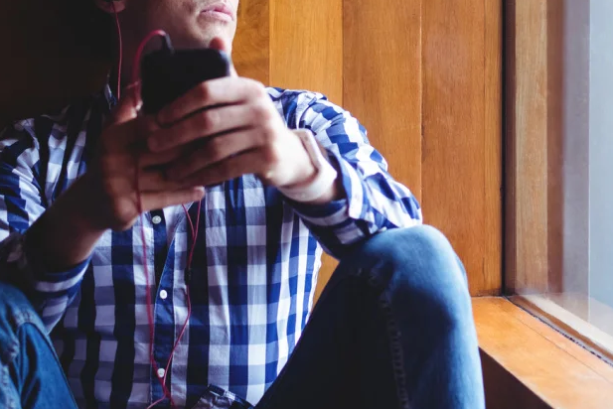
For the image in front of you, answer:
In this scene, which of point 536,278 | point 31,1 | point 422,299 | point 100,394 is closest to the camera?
point 422,299

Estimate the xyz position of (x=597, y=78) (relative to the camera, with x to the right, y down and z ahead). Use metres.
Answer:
(0.49, -0.21, 1.54)

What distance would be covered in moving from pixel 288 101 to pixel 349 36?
11.9 inches

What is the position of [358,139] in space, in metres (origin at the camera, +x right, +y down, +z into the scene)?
(0.07, -0.09, 1.26)

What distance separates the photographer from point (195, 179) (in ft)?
3.20

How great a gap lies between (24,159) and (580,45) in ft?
3.07

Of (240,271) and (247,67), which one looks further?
(247,67)

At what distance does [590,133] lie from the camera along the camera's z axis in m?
1.56

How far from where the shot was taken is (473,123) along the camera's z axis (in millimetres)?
1677

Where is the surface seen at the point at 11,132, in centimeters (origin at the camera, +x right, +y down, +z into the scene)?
(-40, -10, 131)

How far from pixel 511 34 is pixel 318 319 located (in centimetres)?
85

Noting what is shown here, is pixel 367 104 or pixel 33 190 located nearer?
pixel 33 190

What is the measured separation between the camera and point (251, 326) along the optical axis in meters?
1.24

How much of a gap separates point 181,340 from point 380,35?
26.5 inches

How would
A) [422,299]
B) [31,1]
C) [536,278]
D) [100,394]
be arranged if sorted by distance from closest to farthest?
1. [422,299]
2. [100,394]
3. [31,1]
4. [536,278]

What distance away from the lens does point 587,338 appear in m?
1.45

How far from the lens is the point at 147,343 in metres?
1.21

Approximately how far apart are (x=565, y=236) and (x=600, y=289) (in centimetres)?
14

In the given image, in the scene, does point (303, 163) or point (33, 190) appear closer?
point (303, 163)

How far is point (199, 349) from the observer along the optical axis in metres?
1.23

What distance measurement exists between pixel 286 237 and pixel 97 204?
338 millimetres

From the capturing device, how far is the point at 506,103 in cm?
169

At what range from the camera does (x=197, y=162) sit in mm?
957
